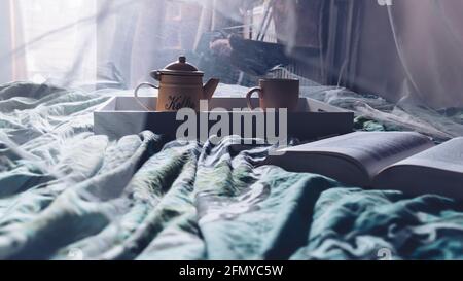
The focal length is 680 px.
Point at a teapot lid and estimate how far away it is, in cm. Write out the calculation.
Pixel: (181, 68)
Endpoints: (159, 70), (203, 72)
Apparent size = sqrt((203 - 159)^2 + (72 - 70)^2) = 44 px
Physical size: about 7.8 cm
Distance from the camera = focal length * physical size / apparent size = 680 * 7.8 / 44 = 120.5 cm
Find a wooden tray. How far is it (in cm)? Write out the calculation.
Pixel: (168, 124)
Endpoints: (94, 117), (353, 119)
Apparent size = sqrt((353 - 94)^2 + (119 - 117)^2) = 259 px
Physical size: about 47.7 cm
Distance from the camera = focal length * physical size / apparent size = 680 * 47.7 / 259 = 125.2 cm
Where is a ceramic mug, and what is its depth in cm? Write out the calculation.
Pixel: (276, 94)
Endpoints: (246, 96), (298, 93)
Apparent size = sqrt((298 - 246)^2 + (96 - 93)^2) = 52 px
Physical size: about 9.9 cm
Distance from the camera = focal length * physical size / apparent size = 680 * 9.9 / 52 = 129.5 cm
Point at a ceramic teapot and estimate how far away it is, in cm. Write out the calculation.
Pixel: (179, 86)
Endpoints: (135, 92), (218, 82)
Apparent size = sqrt((218 - 135)^2 + (92 - 82)^2) = 84 px
Physical size: about 15.1 cm
Distance from the camera = focal length * physical size / apparent size = 680 * 15.1 / 84 = 122.2 cm
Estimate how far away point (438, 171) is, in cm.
93.6
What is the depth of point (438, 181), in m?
0.935
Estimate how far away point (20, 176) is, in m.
0.965
